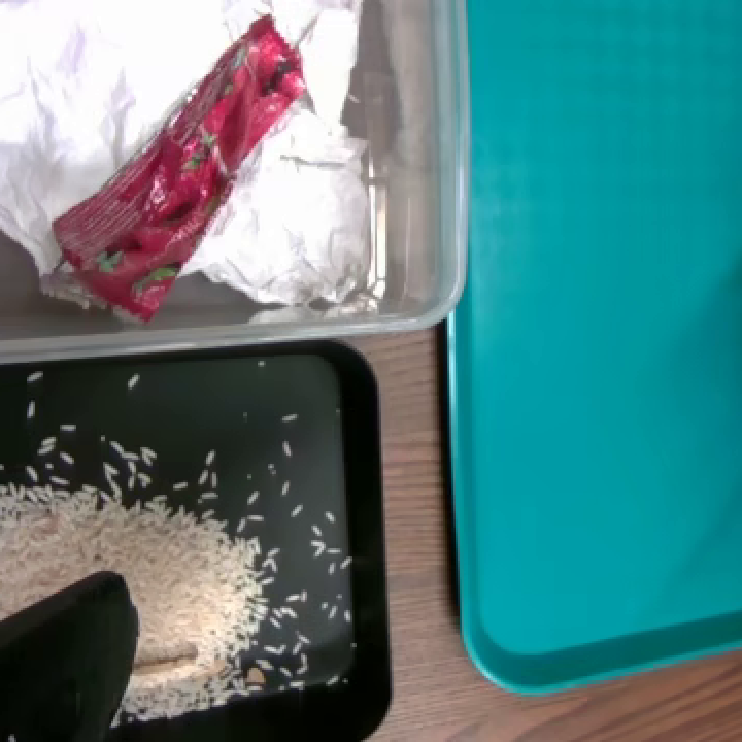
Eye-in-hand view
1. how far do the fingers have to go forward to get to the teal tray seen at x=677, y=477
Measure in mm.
253 millimetres
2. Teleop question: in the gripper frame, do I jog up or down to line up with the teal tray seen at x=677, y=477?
down
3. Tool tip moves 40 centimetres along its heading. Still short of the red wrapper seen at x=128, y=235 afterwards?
nope
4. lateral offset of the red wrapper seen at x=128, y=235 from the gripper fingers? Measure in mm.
left by 117 millimetres
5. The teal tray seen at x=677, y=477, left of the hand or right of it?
right
